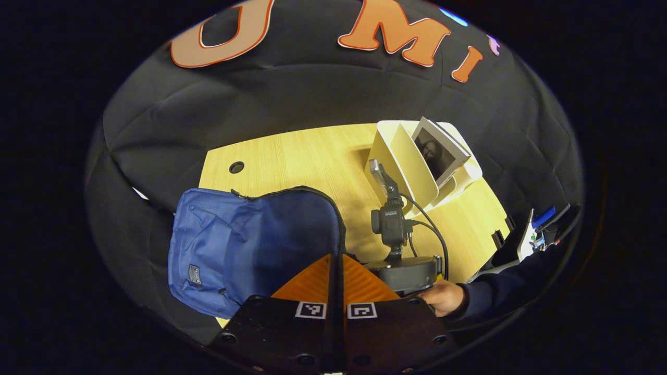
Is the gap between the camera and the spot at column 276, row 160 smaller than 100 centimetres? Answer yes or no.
Yes.
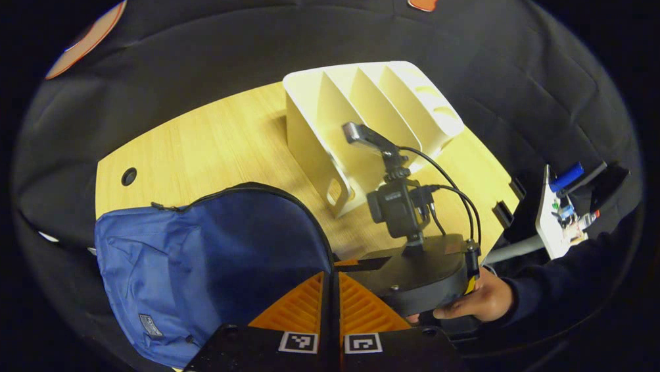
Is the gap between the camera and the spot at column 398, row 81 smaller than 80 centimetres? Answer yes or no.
Yes.
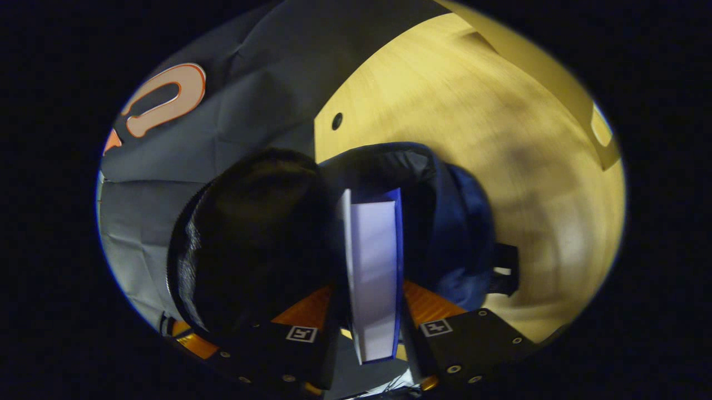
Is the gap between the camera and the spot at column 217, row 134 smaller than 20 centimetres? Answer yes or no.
No.
